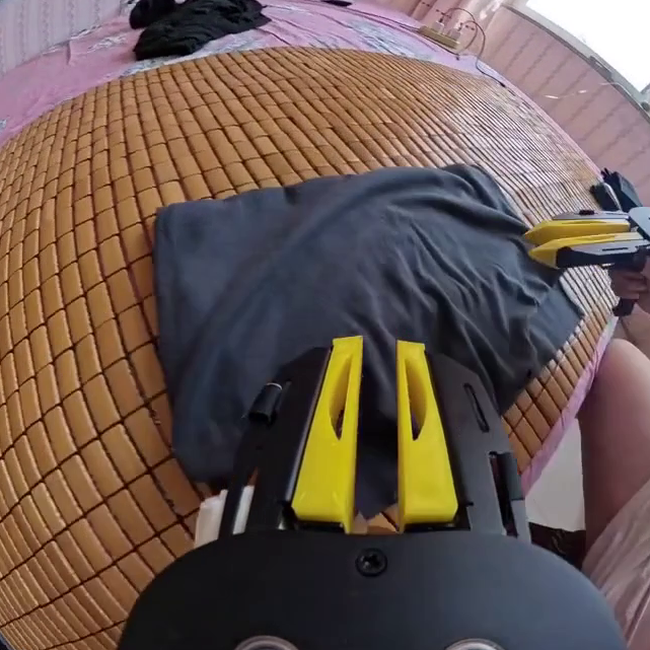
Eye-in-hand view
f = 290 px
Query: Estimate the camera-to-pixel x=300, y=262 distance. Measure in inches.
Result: 9.6 inches
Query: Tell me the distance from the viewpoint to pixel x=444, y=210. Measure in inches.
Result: 12.2 inches
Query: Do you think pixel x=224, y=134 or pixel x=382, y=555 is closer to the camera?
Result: pixel x=382, y=555
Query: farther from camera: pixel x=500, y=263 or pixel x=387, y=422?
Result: pixel x=500, y=263
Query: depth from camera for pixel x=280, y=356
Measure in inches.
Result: 8.2 inches
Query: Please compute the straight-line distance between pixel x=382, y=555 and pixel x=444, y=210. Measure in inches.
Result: 13.7 inches
